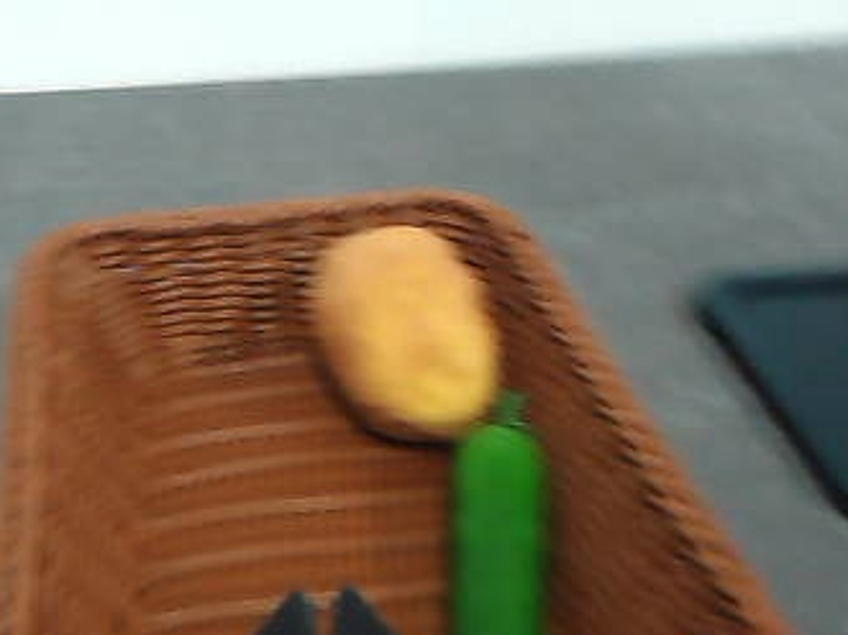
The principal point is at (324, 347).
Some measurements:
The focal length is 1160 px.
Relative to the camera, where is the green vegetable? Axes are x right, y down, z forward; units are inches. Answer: (2.1, 2.4, 13.4)
